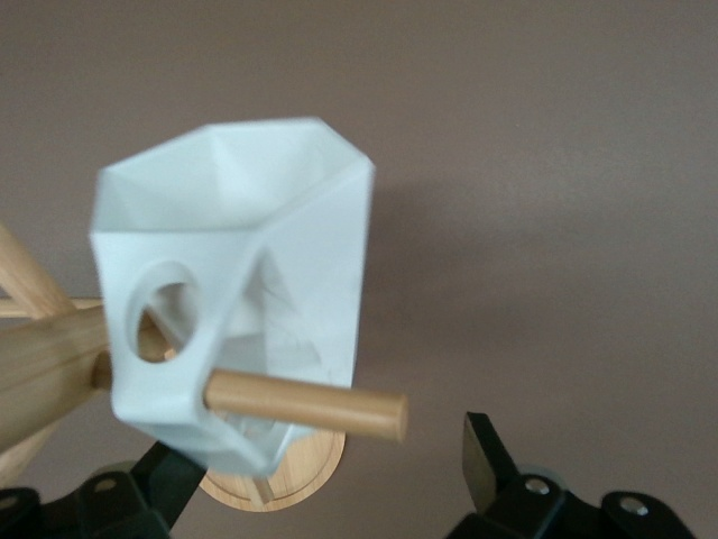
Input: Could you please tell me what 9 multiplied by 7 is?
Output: It is 63.
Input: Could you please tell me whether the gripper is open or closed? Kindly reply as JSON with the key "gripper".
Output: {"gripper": "open"}
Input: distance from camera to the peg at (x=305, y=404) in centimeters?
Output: ~9.7 centimeters
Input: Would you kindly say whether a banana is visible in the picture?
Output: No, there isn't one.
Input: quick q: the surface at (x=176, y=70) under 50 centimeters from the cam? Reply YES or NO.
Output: YES
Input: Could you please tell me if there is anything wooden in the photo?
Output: Yes, there is.
